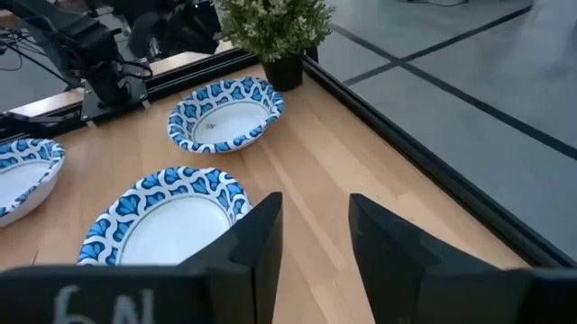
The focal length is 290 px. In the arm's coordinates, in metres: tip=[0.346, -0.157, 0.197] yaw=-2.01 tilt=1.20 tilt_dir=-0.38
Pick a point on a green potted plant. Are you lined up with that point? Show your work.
Green potted plant: pixel (273, 27)
Spot straight below the gripper: below the image
Offset right in the image ≈ -0.037 m
Offset up in the image ≈ 0.387 m
Image right, in the arm's axes = (cos(yaw), sin(yaw)) = (cos(-2.01), sin(-2.01)) = (-0.425, -0.905)
Image up, in the arm's axes = (-sin(yaw), cos(yaw)) = (0.905, -0.425)
Move = offset right × image right + offset up × image up = -0.037 × (-0.425, -0.905) + 0.387 × (0.905, -0.425) = (0.366, -0.131) m
Target = tip + move = (0.346, -0.157) + (0.366, -0.131) = (0.712, -0.288) m
Length of the move = √(0.366² + (-0.131)²) = 0.389 m
Lined up (within 0.02 m)? 0.389 ≥ 0.02, so no
